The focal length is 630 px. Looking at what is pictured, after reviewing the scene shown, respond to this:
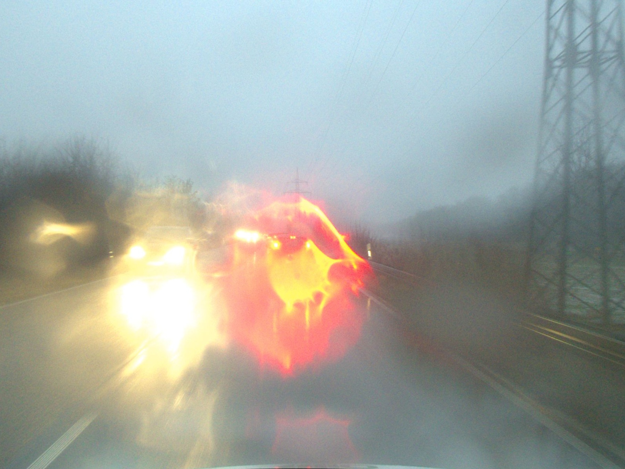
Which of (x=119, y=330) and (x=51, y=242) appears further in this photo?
(x=51, y=242)

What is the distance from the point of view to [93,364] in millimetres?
7098

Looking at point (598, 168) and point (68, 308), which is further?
point (598, 168)

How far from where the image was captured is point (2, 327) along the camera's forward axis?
9674 mm

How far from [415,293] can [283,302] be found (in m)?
6.53

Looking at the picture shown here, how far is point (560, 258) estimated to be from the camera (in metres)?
8.97

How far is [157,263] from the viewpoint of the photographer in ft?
73.4

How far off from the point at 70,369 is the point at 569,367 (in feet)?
18.1

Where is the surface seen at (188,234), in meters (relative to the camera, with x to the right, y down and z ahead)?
(-4.52, -0.01, 22.86)

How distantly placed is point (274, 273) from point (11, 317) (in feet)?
37.0

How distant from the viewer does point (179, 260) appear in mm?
22617

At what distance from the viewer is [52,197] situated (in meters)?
32.8

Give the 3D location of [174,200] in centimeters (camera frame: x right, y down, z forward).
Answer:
(-1014, -235, 4584)

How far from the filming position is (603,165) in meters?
26.3

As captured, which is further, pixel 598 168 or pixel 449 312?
pixel 598 168

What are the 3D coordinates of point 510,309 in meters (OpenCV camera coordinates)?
(2.72, 0.99, 8.75)

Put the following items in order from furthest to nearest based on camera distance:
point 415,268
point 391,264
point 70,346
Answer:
1. point 391,264
2. point 415,268
3. point 70,346

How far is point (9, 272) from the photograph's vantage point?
74.4 feet

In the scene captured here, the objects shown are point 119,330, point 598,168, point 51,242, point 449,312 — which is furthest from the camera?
point 51,242

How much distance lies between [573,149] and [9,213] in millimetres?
22592

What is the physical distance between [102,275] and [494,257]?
45.0 feet

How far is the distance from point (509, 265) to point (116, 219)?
1255 inches

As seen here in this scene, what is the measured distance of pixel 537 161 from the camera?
26209mm
